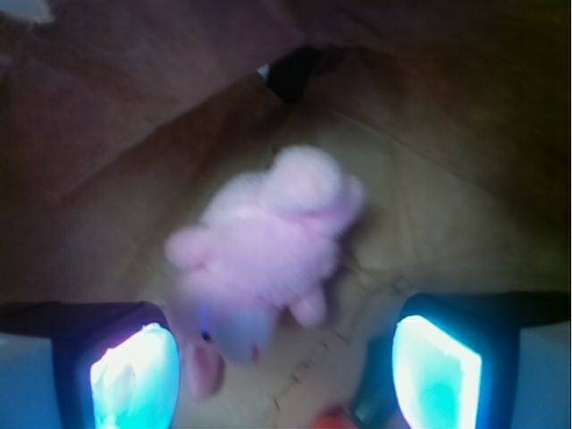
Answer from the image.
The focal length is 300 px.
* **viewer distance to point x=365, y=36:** 72 millimeters
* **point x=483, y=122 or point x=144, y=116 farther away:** Point x=483, y=122
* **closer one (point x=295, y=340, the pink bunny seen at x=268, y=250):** The pink bunny seen at x=268, y=250
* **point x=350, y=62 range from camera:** 102 millimeters
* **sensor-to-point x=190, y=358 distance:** 108 millimeters
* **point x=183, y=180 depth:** 120 millimeters
